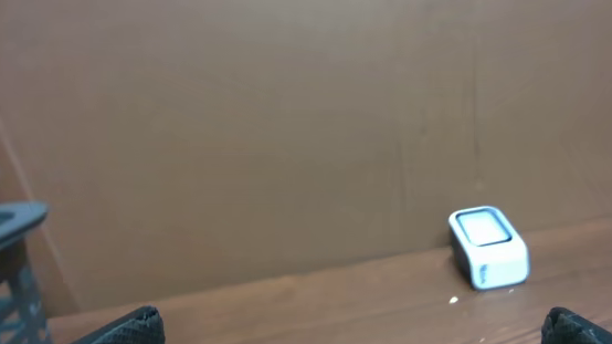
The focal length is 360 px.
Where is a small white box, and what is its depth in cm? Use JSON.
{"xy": [492, 256], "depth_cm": 54.5}
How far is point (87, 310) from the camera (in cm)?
70.0
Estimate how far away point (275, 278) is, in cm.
68.6
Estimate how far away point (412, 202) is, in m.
0.685
